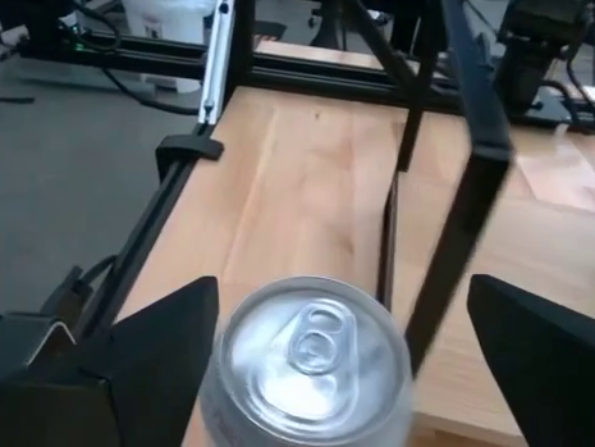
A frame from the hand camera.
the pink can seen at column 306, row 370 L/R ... left
